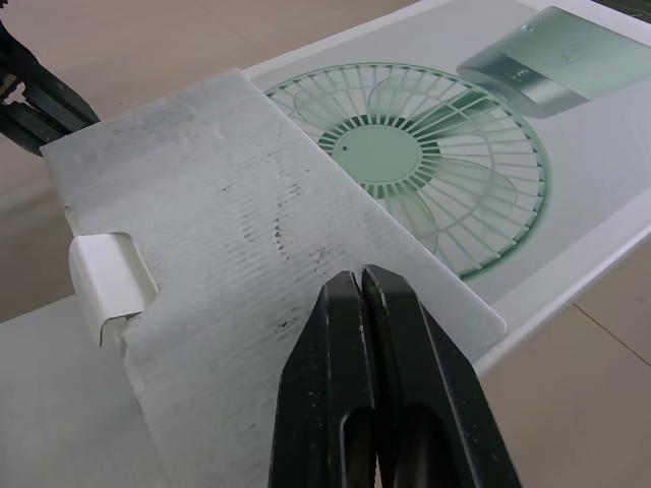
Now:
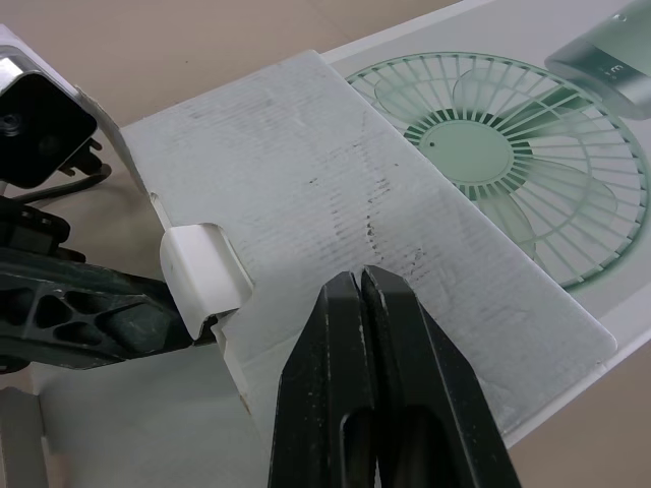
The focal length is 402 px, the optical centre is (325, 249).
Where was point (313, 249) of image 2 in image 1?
[220, 253]
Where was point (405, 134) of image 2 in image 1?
[319, 140]
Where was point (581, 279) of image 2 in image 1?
[479, 266]
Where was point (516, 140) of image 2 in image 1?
[425, 141]
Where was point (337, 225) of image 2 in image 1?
[246, 228]
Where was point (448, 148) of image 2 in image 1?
[359, 152]
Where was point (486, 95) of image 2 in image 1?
[400, 100]
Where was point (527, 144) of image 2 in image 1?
[435, 144]
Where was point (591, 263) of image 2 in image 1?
[490, 251]
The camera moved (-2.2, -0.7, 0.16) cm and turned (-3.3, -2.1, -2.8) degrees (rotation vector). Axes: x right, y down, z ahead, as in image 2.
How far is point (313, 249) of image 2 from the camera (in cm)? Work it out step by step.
In image 1: (220, 253)
Lens distortion: small
Corrected for the turn = (220, 253) rotated by (3.3, 2.1, 2.8) degrees = (236, 225)
Disparity in x = 236 - 313 = -77 px
Pixels from centre = 236 - 325 = -89 px
Depth = (focal length · move right - pixels from centre · move ahead) / disparity = (402 · (-2.2) - (-89) · 0.16) / (-77) = (-884.4 - (-14.24)) / (-77) = -870.16 / (-77) = 11.3 cm
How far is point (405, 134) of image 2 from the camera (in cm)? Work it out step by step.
In image 1: (319, 140)
Lens distortion: small
Corrected for the turn = (319, 140) rotated by (3.3, 2.1, 2.8) degrees = (340, 115)
Disparity in x = 340 - 405 = -65 px
Pixels from centre = 340 - 325 = 15 px
Depth = (focal length · move right - pixels from centre · move ahead) / disparity = (402 · (-2.2) - 15 · 0.16) / (-65) = (-884.4 - 2.4) / (-65) = -886.8 / (-65) = 13.6 cm
